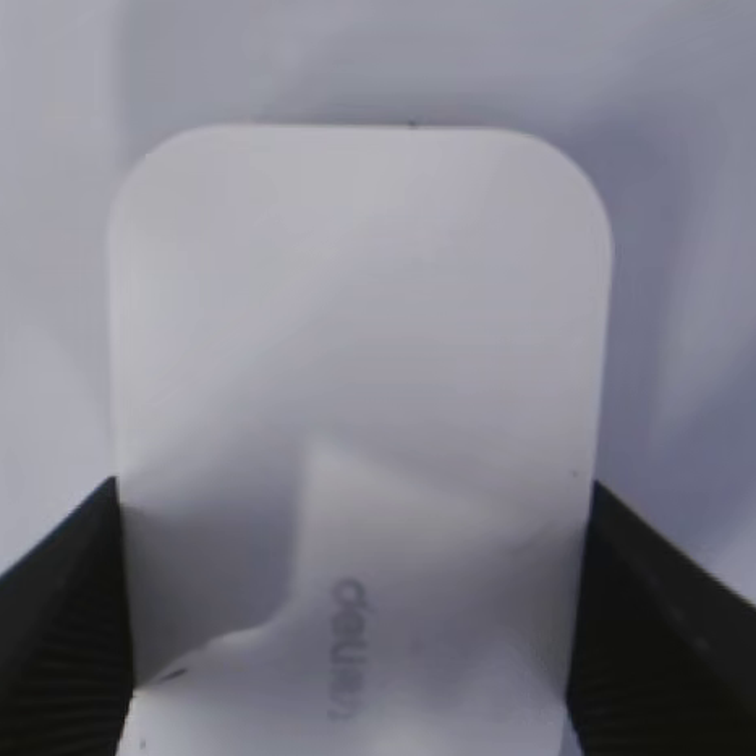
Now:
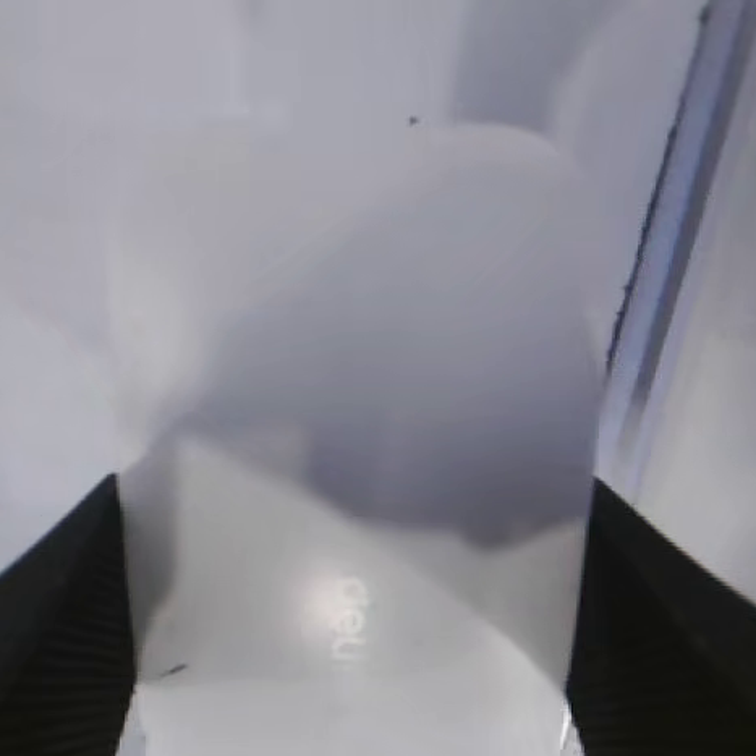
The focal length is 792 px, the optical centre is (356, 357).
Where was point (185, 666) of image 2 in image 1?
moved
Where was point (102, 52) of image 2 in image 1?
out of view
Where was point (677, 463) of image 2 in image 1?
out of view
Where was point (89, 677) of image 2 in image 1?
on the gripper
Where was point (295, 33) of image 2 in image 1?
out of view
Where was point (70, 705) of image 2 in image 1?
on the gripper
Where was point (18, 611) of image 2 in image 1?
on the gripper
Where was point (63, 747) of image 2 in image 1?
on the gripper
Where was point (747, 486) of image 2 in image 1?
out of view
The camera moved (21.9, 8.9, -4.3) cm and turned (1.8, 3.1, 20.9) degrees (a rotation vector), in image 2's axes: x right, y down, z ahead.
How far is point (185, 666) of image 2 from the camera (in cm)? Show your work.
Same point in image 1: it moved, so can't triangulate
Depth by eye ~ 11.2 cm
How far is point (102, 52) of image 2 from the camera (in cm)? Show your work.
Same point in image 1: out of view, so can't triangulate
Depth by eye ~ 19.2 cm
